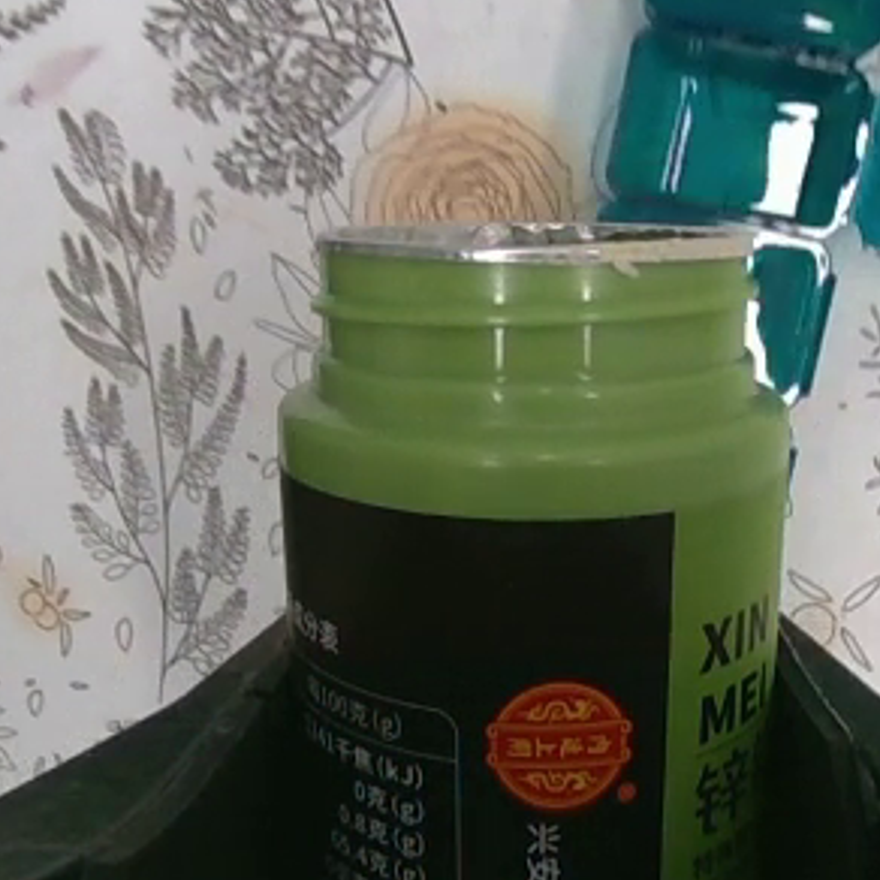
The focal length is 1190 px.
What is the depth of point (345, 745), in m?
0.105
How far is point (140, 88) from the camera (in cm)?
21.2
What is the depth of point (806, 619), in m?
0.221
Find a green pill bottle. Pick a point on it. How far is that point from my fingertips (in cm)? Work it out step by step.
Where the fingertips would meet: at (538, 633), depth ≈ 14.9 cm
Green pill bottle: at (537, 438), depth ≈ 9.3 cm
Forward = object depth - fingertip depth = 9.3 - 14.9 = -5.6 cm
Right of the fingertips ≈ 0.0 cm
Down from the fingertips ≈ -2.2 cm
Straight-line distance = √(forward² + right² + down²) = √((-5.6)² + 0.0² + (-2.2)²) = 6.0 cm
